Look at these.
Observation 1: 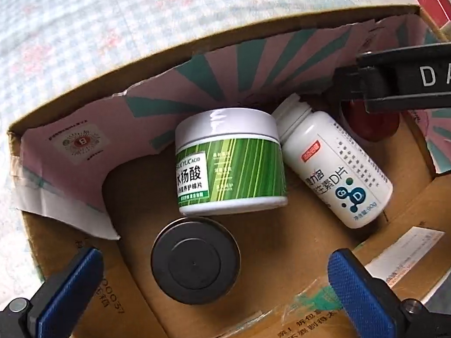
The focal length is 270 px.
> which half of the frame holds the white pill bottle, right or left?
right
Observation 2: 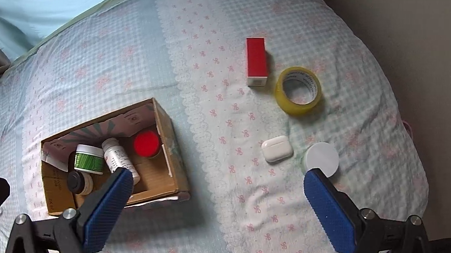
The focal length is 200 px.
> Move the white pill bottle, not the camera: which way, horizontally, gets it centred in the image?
right
